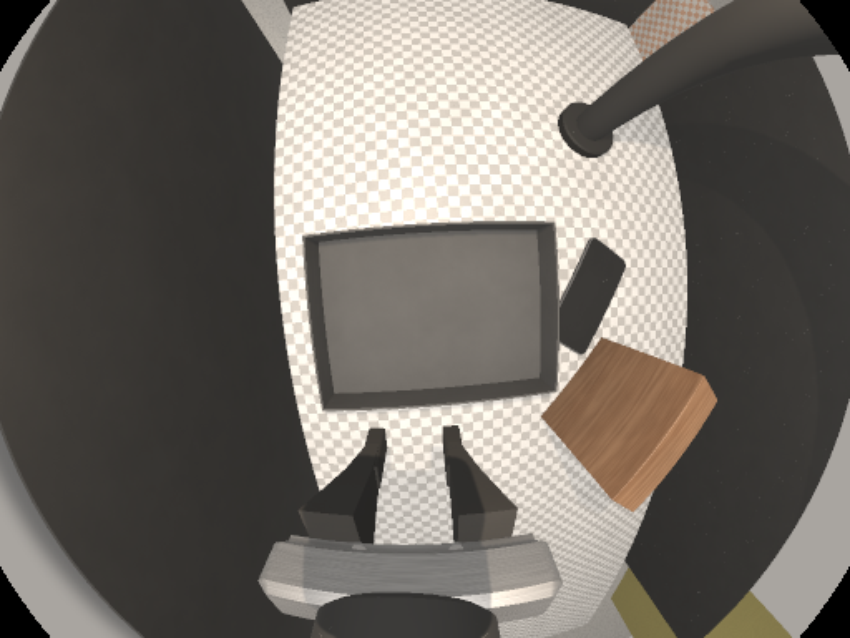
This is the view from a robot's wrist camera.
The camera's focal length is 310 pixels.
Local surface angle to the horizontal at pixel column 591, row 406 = 90 deg
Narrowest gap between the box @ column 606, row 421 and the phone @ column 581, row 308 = 1.2 cm
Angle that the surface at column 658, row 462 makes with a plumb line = 89 deg
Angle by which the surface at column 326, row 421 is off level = 0 deg
